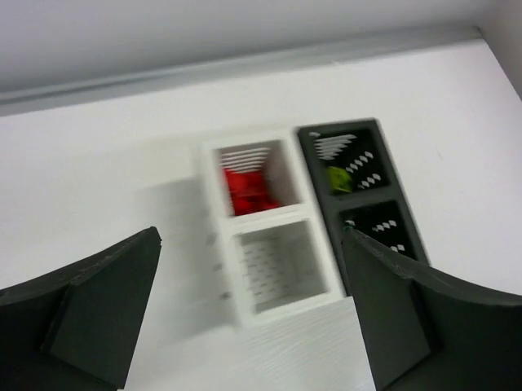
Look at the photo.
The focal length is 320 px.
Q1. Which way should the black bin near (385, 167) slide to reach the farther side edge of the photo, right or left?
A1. Left.

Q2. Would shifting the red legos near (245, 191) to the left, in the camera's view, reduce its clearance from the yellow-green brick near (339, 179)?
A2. No.

